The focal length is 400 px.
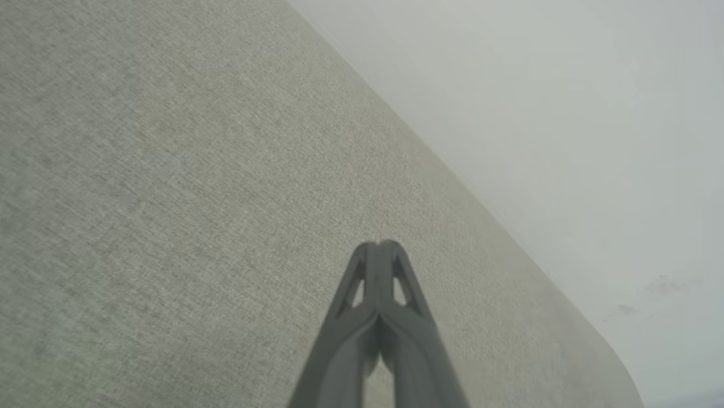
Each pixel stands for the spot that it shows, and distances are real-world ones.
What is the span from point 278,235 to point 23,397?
0.121 m

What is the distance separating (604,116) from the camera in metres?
0.586

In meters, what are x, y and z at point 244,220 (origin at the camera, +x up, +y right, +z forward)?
(-0.008, -0.060, 0.211)

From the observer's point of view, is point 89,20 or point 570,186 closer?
point 89,20

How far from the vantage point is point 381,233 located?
283mm

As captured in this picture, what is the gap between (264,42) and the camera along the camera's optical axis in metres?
0.311

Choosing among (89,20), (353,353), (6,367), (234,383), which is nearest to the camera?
(353,353)

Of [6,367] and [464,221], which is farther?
[464,221]

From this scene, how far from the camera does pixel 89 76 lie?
0.637 feet

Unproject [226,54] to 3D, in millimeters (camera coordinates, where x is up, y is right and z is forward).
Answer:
(97, -87, 270)

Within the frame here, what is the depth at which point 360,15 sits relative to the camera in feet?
1.915

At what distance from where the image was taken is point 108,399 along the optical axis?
0.140 meters

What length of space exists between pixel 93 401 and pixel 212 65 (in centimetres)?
19.3

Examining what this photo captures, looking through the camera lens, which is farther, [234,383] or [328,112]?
[328,112]

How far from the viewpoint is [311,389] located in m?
0.064

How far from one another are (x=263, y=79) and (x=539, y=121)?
481mm

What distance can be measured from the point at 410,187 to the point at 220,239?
0.189 metres

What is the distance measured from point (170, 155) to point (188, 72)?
0.064 meters

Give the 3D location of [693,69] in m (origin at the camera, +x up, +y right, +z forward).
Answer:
(0.193, 0.471, 0.519)

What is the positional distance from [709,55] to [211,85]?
642 mm

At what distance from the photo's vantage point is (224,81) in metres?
0.255

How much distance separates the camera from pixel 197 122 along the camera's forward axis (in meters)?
0.223

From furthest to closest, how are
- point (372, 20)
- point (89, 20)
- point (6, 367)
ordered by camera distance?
point (372, 20) > point (89, 20) > point (6, 367)
